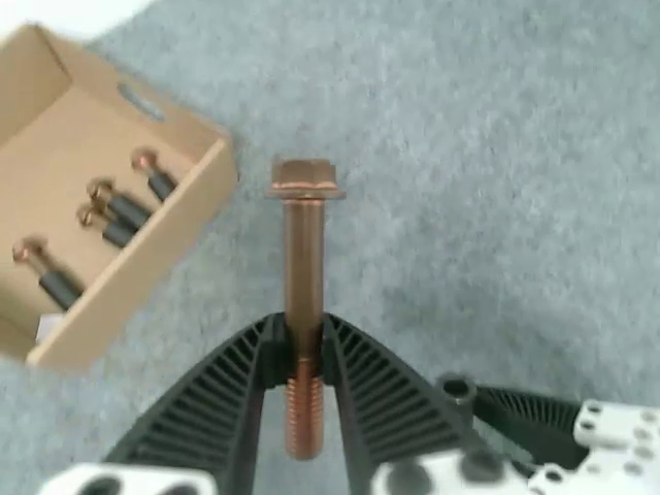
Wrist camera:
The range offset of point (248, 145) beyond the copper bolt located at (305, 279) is 11.2 in.
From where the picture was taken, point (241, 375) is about 4.0 in away.
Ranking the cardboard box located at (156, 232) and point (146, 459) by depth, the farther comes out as the cardboard box located at (156, 232).
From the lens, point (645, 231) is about 15.5 in away.
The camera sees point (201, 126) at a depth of 13.3 in.
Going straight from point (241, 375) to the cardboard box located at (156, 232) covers 8.8 in.
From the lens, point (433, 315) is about 14.1 in away.
